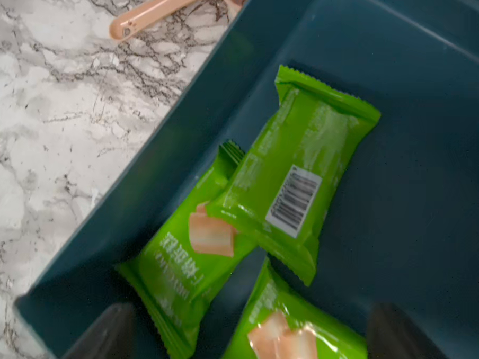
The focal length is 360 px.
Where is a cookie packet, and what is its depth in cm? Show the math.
Position in the image: (273, 202)
Endpoints: (258, 245), (339, 91)
Span in pixels = √((339 − 258)² + (245 − 91)²) = 174 px
Real span ≈ 7.6 cm
Depth = focal length × real span / span in pixels = 360 × 7.6 / 174 = 15.7 cm
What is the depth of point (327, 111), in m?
0.168
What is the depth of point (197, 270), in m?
0.165
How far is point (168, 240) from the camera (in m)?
0.172
